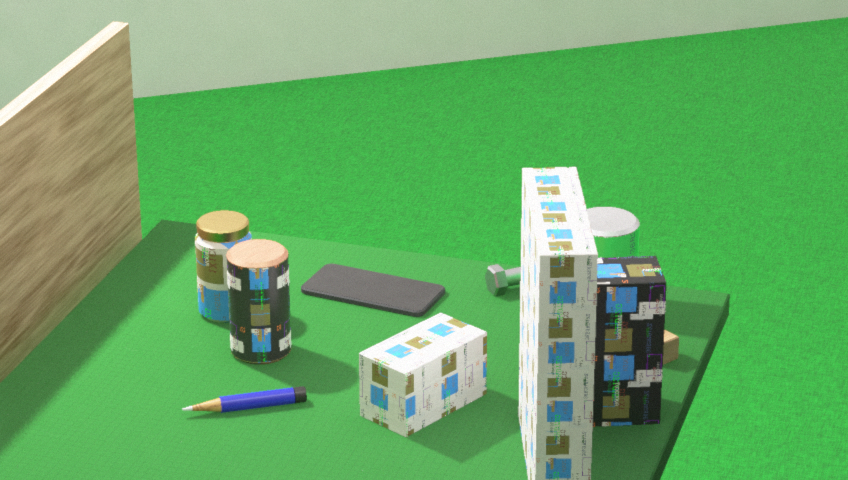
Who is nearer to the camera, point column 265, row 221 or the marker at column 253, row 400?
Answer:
marker at column 253, row 400
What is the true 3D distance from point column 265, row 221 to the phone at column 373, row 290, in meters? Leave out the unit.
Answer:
1.73
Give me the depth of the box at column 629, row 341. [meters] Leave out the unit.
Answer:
2.30
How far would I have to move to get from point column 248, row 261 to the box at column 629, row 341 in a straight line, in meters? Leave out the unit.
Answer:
0.42
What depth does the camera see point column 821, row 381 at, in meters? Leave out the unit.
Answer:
3.74
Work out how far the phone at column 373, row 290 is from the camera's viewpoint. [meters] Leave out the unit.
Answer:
2.61
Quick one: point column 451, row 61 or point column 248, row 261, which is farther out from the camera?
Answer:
point column 451, row 61
